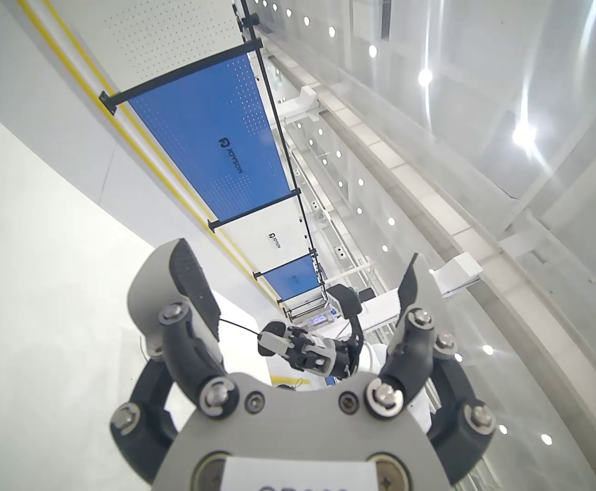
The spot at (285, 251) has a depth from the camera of 3415 mm.
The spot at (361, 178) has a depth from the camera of 6092 mm.
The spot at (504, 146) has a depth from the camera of 3198 mm.
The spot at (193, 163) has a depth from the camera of 2059 mm.
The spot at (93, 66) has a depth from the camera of 1337 mm.
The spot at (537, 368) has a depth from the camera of 3235 mm.
